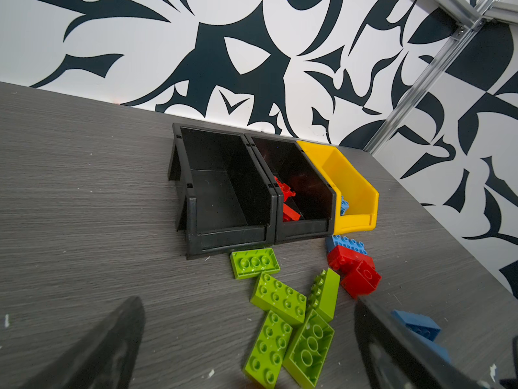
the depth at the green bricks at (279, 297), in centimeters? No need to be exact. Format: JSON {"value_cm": 26}
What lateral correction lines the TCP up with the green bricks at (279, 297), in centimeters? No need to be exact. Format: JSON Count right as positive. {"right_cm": 4}
